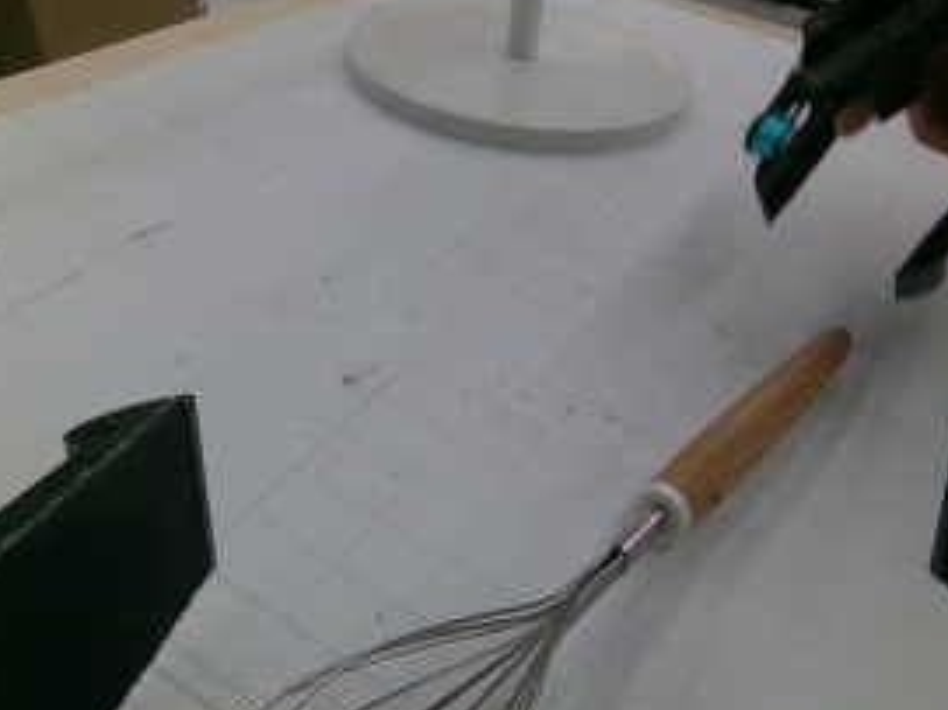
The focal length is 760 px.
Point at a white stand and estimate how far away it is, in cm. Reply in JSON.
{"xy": [575, 92], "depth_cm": 42.9}
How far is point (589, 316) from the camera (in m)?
0.30
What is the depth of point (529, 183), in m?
0.37
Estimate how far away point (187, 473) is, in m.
0.09
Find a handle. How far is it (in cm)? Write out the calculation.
Position in the image: (746, 431)
Edge pixels: (736, 403), (775, 443)
Span in pixels = sqrt((775 - 736)^2 + (443 - 403)^2) = 56 px
Real span ≈ 1.7 cm
Distance = focal length * real span / span in pixels = 760 * 1.7 / 56 = 23.1 cm
